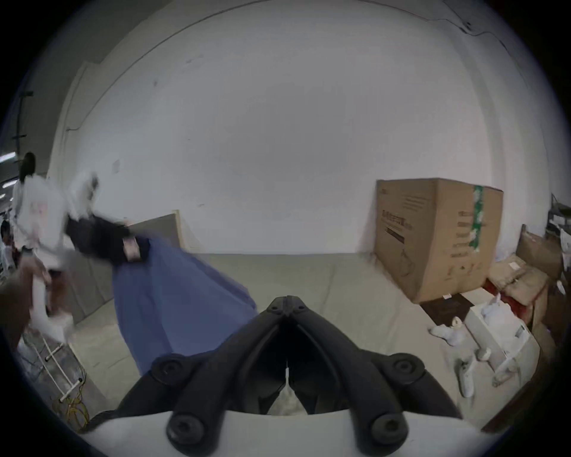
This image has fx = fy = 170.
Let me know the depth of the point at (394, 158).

91.4 cm

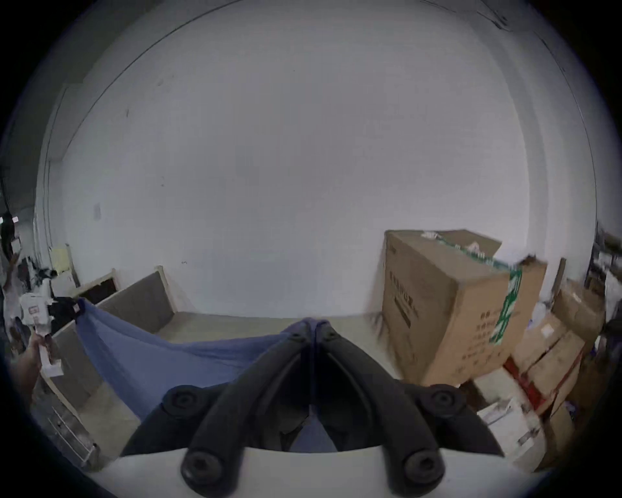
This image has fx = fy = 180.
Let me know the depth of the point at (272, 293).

105.9 cm

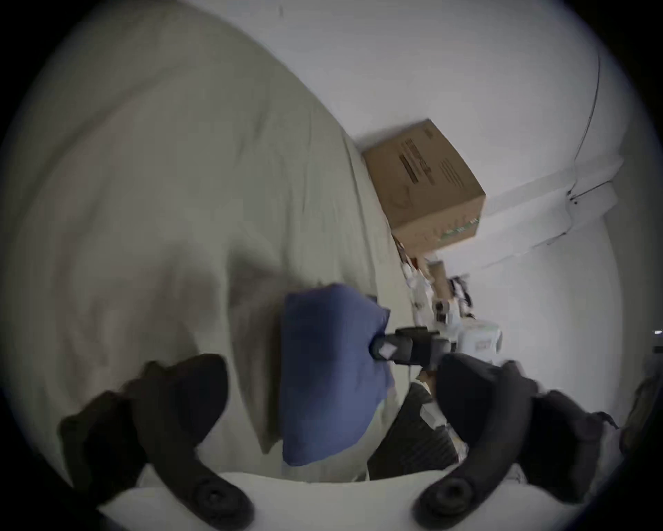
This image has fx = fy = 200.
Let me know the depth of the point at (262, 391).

10.8 cm

